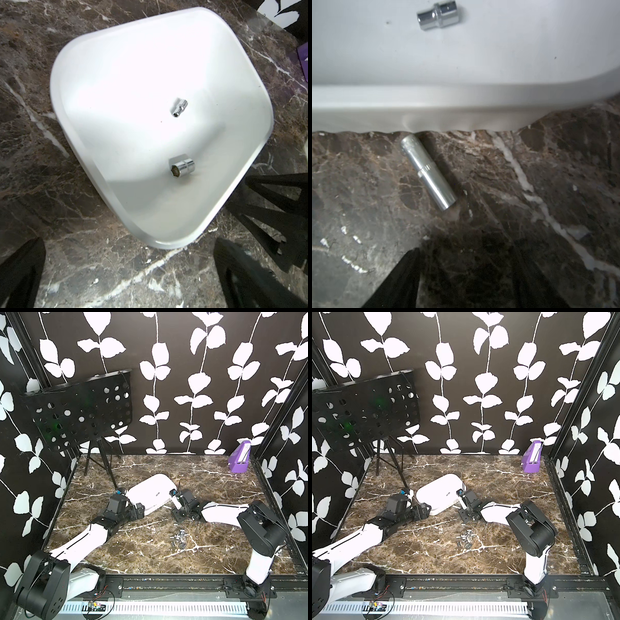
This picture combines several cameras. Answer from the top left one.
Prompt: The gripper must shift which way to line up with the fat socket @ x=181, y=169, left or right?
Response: right

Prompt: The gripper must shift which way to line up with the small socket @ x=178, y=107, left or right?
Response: right

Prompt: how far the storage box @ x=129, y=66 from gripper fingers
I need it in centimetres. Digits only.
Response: 16.7

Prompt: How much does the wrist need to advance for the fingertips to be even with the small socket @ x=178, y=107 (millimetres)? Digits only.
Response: 169

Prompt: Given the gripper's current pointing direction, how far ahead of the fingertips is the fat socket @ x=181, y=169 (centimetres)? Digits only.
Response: 10.2

